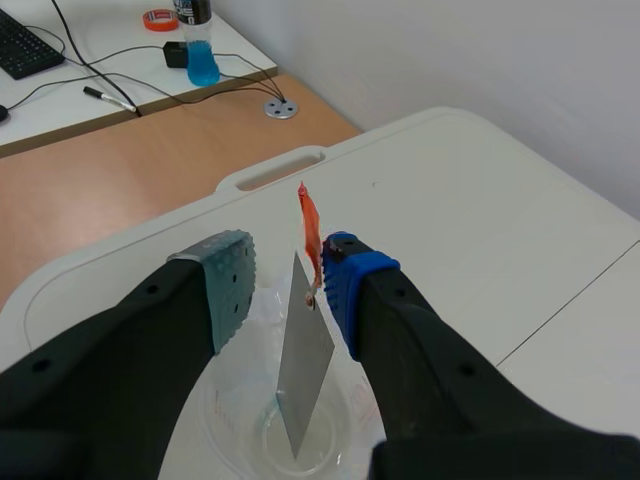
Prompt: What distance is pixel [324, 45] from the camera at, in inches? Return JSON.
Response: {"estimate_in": 31.1}

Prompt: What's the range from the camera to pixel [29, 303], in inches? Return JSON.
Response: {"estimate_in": 11.7}

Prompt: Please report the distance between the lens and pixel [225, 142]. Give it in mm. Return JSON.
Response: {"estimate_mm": 767}

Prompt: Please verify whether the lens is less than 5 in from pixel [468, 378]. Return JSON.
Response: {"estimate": true}

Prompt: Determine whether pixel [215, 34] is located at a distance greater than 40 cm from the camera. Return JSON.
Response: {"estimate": true}

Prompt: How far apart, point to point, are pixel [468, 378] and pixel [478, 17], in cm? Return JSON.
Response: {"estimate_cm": 57.6}

